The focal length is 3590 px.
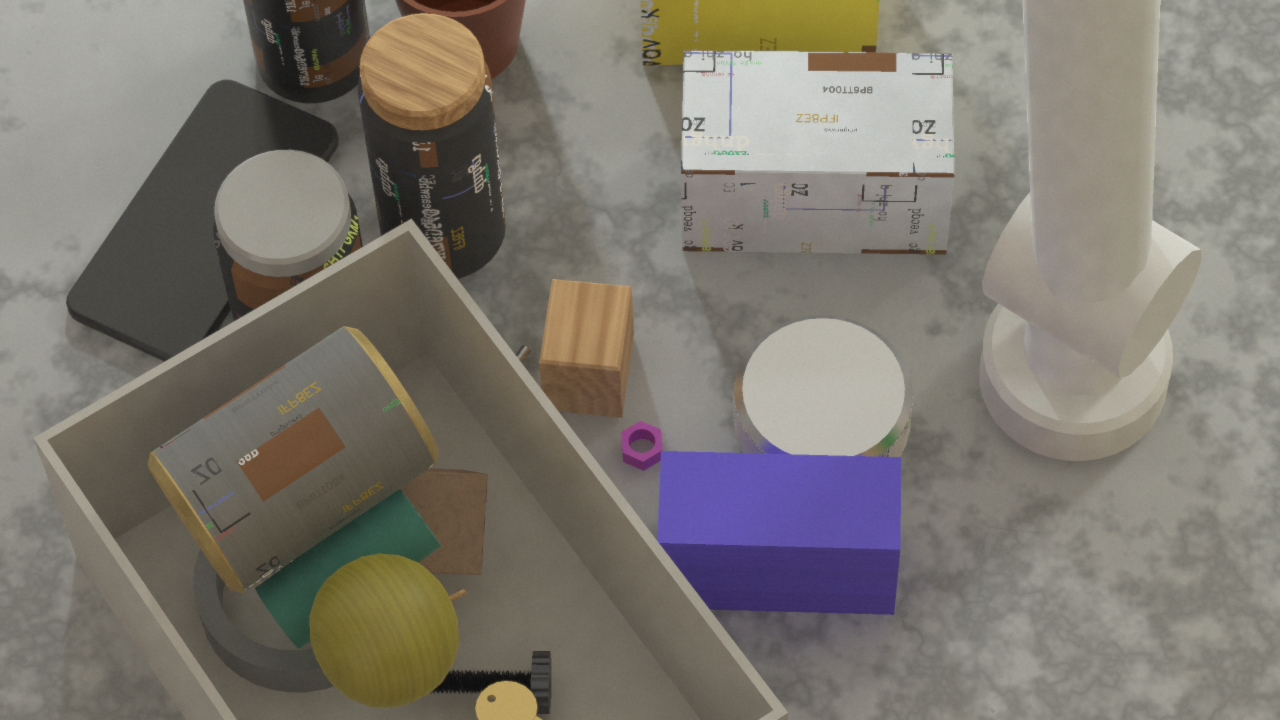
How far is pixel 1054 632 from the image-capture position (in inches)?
65.98

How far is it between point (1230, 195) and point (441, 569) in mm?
449

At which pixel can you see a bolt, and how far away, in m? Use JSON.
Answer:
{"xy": [486, 678], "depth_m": 1.647}

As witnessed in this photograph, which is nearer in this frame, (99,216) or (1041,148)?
(1041,148)

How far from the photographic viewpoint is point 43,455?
1.602 metres

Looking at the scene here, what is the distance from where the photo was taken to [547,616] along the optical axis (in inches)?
66.21

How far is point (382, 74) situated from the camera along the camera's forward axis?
1653mm

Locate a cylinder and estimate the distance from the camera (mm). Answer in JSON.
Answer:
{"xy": [339, 549], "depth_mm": 1594}

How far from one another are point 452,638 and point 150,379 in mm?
188

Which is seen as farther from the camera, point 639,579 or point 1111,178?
point 639,579

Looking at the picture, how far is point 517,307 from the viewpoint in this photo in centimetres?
176.7

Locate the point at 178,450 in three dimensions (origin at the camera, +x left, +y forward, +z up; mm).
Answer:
(201, 1561, -39)

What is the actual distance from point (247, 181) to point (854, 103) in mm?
296

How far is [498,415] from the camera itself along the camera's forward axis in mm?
1687

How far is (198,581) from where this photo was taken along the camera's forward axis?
166.8cm

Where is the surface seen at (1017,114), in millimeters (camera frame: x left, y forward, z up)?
(-191, 1816, 124)

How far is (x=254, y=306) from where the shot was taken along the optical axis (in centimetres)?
167.9

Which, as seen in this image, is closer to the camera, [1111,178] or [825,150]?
[1111,178]

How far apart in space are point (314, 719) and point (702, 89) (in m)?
0.356
